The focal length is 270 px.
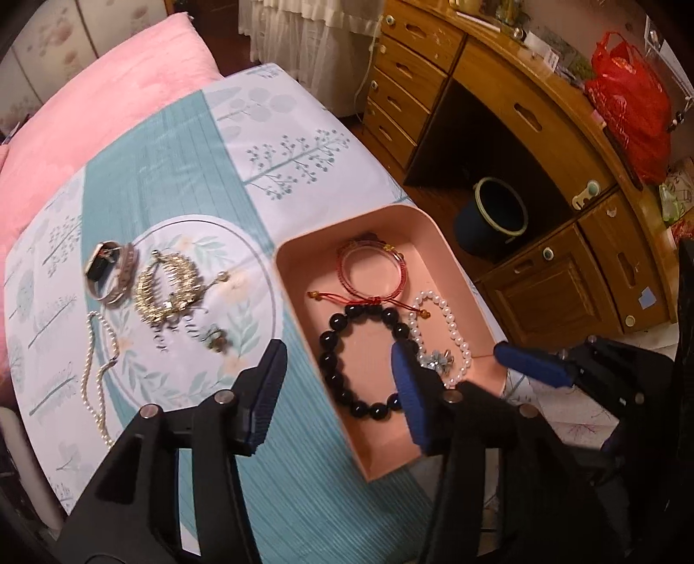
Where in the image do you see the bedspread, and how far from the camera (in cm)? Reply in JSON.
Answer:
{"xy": [243, 130], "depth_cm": 27.9}

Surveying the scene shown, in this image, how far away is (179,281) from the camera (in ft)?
0.69

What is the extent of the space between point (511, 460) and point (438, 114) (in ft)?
2.96

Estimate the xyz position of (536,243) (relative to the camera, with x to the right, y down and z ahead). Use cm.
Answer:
(54.8, -8.2, 59.6)

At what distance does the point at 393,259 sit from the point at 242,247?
137 millimetres

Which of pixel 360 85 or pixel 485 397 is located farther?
pixel 360 85

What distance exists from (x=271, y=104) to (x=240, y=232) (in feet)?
0.65

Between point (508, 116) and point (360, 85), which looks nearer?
point (508, 116)

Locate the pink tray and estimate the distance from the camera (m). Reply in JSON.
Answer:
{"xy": [299, 269], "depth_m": 0.220}

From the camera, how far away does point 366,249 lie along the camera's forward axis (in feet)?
0.78

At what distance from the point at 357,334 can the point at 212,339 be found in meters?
0.12

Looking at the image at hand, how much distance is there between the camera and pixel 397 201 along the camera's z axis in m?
0.26

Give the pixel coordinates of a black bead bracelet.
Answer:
(360, 347)

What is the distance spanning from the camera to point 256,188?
253 millimetres

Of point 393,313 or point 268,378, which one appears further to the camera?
point 393,313

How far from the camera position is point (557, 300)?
22.75 inches

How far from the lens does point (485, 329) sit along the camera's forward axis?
7.16 inches

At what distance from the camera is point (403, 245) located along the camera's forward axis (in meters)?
0.24

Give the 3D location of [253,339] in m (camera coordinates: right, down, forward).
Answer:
(-0.071, 0.054, 0.208)

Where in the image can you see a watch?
[109, 269]

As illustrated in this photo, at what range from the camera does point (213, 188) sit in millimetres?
250
